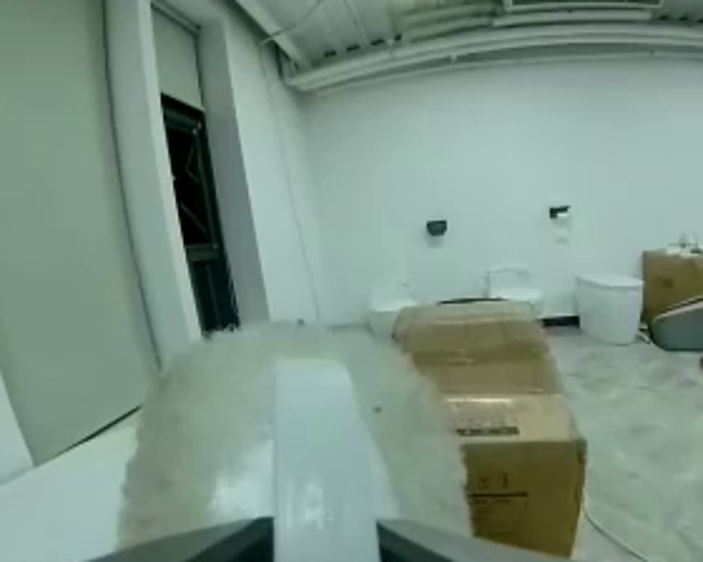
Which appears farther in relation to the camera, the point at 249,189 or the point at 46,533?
the point at 249,189

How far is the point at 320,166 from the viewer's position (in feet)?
11.089

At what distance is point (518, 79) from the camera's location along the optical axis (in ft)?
9.887

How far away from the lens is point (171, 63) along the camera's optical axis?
183.9 centimetres

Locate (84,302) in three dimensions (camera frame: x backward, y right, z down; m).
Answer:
(-1.160, -0.955, 0.055)

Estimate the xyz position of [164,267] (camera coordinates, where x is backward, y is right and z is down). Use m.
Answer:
(-1.440, -0.763, -0.070)

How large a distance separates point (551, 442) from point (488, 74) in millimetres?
3200

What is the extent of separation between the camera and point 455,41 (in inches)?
106.46

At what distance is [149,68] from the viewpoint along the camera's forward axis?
1398 millimetres

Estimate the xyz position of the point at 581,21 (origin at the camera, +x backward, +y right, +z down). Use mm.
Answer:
(-2476, 1779, -2019)

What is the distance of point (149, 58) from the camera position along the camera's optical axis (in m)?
1.403

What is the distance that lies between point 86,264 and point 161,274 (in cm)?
31.3

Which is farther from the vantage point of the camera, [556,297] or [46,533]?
[556,297]

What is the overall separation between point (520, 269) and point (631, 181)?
1304 mm

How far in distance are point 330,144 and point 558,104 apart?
200.1 cm

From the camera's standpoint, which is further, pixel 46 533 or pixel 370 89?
pixel 370 89

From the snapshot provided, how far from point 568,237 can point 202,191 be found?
2.903 metres

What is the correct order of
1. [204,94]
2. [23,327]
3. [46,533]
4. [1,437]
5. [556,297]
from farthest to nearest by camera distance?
1. [556,297]
2. [204,94]
3. [23,327]
4. [1,437]
5. [46,533]

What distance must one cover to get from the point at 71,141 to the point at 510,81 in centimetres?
324.5

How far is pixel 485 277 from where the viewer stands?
3.077 meters

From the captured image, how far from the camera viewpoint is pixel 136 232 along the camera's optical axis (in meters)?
1.431

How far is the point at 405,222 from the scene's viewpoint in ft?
10.891

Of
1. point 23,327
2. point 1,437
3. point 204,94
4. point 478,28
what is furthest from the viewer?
point 478,28
